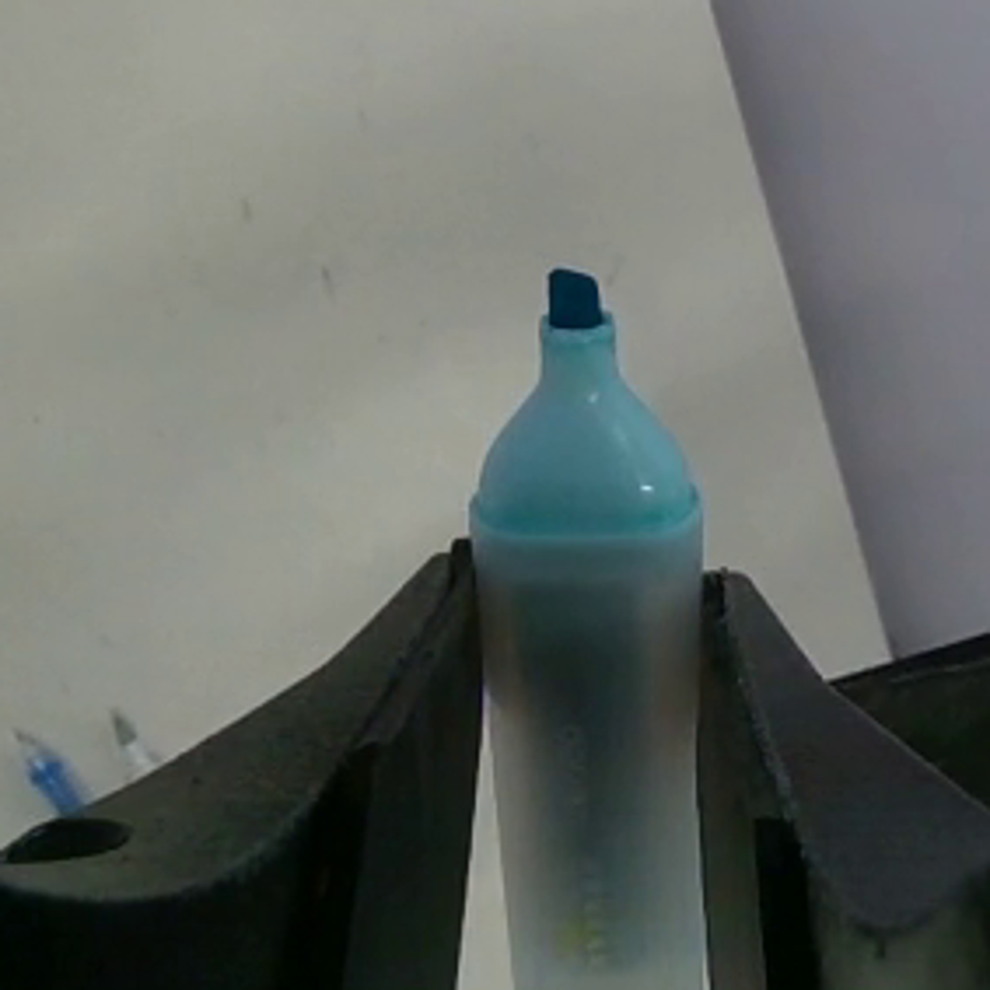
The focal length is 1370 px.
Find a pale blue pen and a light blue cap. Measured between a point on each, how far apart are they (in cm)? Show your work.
Pale blue pen: pixel (50, 778), depth ≈ 38.2 cm
Light blue cap: pixel (589, 463), depth ≈ 13.4 cm
Offset across the image ≈ 18.7 cm
Depth offset = 38.2 - 13.4 = 24.8 cm
Distance = sqrt(offset across the image^2 + depth offset^2) = sqrt(18.7^2 + 24.8^2) = 31.1 cm
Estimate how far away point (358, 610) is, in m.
0.471
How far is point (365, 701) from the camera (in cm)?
10.1
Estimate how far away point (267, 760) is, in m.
0.089
